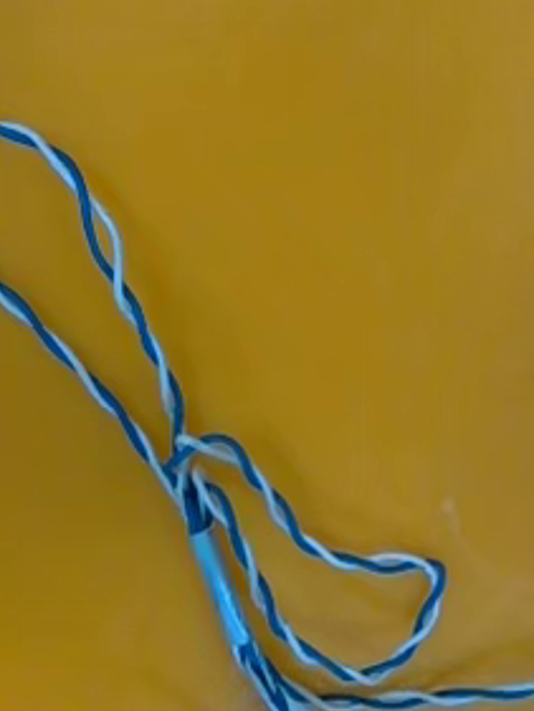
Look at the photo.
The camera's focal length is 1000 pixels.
[request] Find out if the point at (29, 135) is farther than 300 millimeters from the camera
Reply YES or NO.
[reply] NO
[request] Find out if the point at (221, 568) is farther than 280 millimeters from the camera
Reply YES or NO.
[reply] NO
[request] Find out if the point at (117, 471) is farther than 250 millimeters from the camera
Reply YES or NO.
[reply] NO
[request] Find out if the point at (494, 403) is farther than 400 millimeters from the camera
Reply YES or NO.
[reply] NO
[request] Find out if the point at (67, 514) is farther than 100 millimeters from the camera
Reply YES or NO.
[reply] YES
[request] Find out if the point at (466, 163) is farther than 200 millimeters from the camera
Reply YES or NO.
[reply] NO
[request] Give the depth of the point at (160, 272) relative to the camera. (in millimetres)
[reply] 142 millimeters
[request] Compute the norm of the vector from the point at (494, 403) to the point at (466, 163). (in millimetres)
[reply] 36 millimeters
